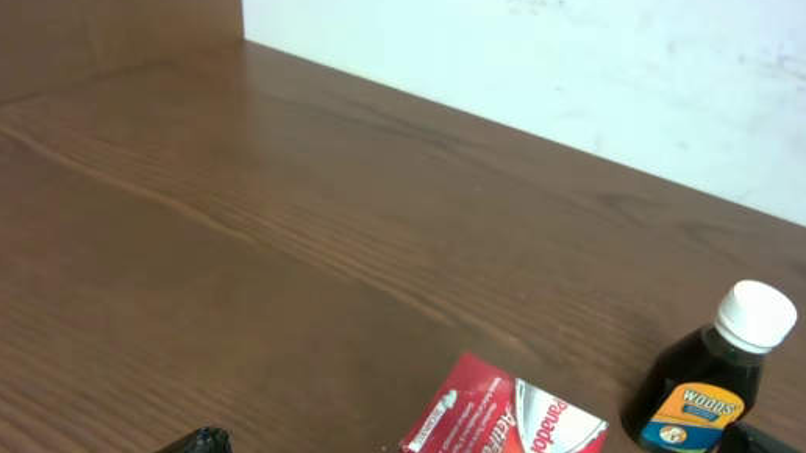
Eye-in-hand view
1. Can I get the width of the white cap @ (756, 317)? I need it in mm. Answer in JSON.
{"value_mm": 31}
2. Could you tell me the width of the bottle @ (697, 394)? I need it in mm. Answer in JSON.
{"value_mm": 47}
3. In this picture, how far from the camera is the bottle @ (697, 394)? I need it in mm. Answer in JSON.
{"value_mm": 259}
